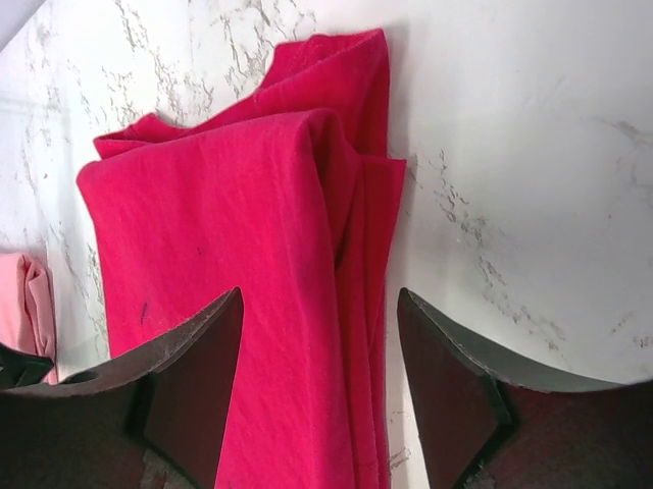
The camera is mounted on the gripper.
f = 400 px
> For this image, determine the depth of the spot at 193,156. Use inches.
Around 8.5 in
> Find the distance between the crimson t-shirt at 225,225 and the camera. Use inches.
Around 7.9 in
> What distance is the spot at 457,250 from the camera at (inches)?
Around 6.2 in
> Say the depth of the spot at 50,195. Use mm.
Around 436 mm
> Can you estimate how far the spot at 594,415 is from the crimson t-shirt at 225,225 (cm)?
Around 17.8 cm
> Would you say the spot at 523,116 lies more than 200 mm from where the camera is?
No
